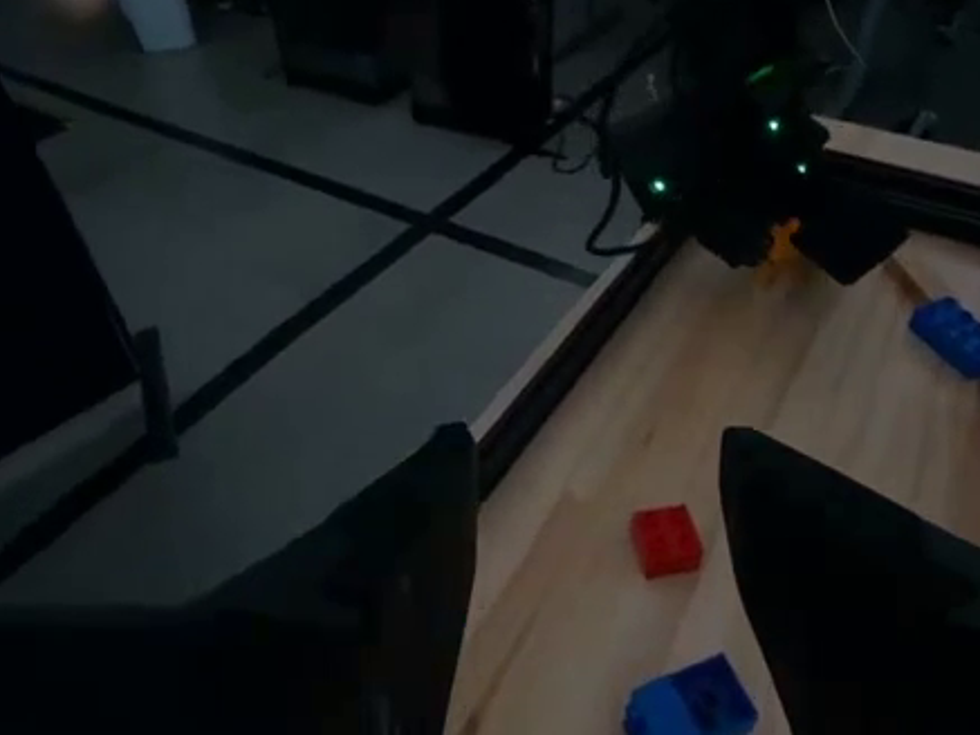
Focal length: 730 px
gripper opening for the red block located at (664, 532) = 3 centimeters
the small blue brick located at (974, 350) distance from lens = 51 centimeters
camera-to-red block located at (664, 532) distance = 40 centimeters
